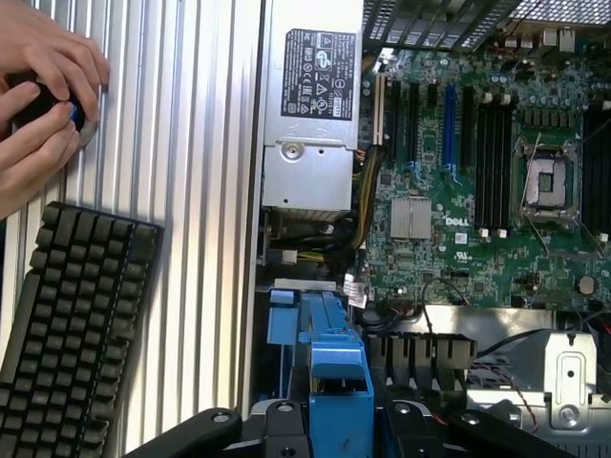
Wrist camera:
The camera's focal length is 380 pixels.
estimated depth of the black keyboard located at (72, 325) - 38 cm.
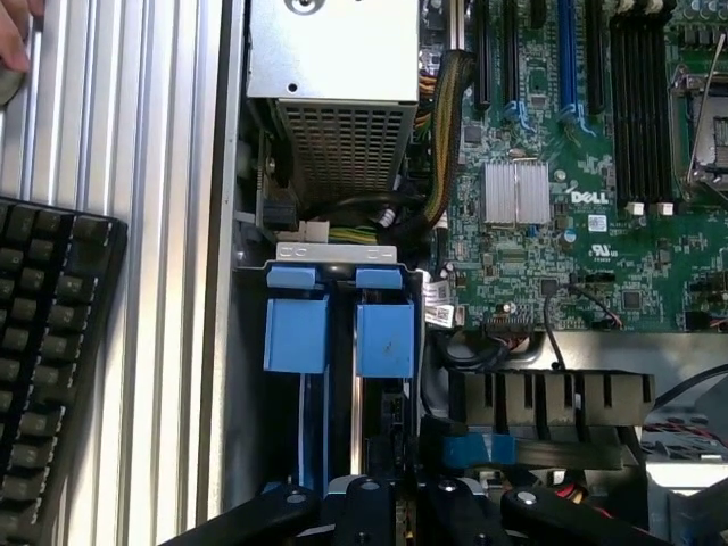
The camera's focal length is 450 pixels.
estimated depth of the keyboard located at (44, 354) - 28 cm.
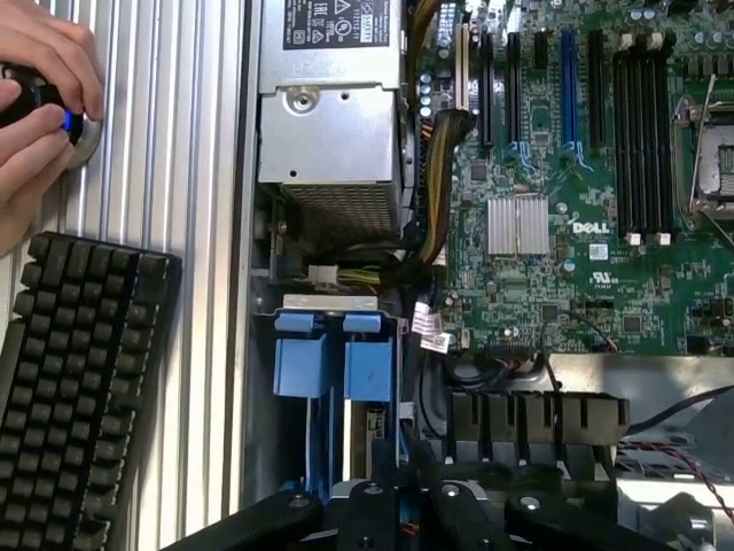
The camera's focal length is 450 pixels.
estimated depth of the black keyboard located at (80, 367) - 35 cm.
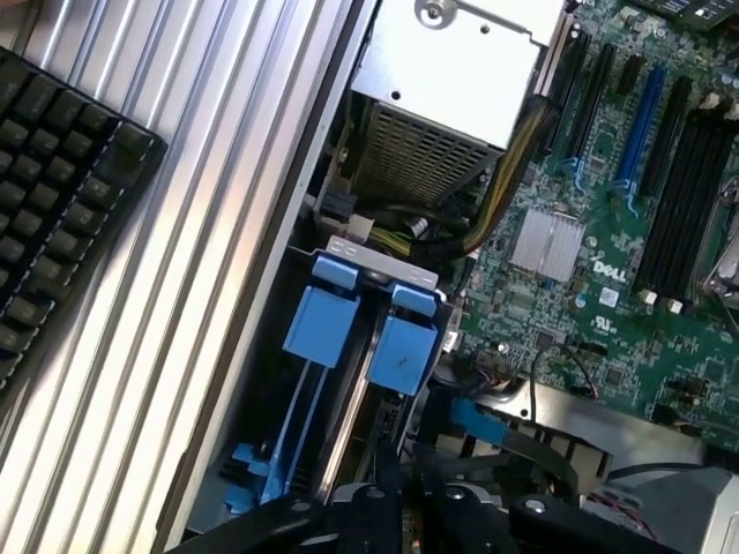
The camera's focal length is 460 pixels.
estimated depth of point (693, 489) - 26 cm.
